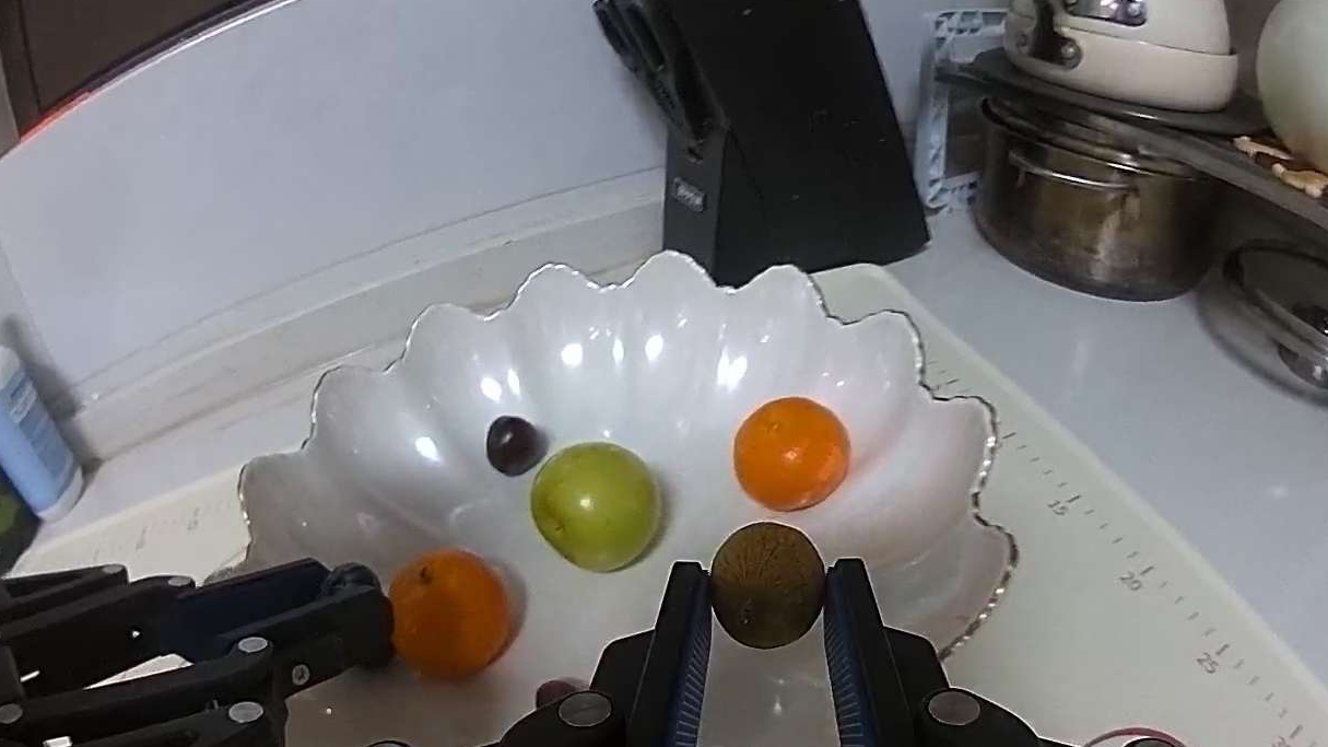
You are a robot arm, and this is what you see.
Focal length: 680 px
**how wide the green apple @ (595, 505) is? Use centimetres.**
5.0 cm, roughly.

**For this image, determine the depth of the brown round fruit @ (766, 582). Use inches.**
About 4.4 in.

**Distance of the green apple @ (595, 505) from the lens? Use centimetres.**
Depth: 23.1 cm.

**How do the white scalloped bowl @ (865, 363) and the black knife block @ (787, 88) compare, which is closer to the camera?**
The white scalloped bowl sits closer.

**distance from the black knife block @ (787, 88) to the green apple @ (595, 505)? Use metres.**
It's about 0.250 m.

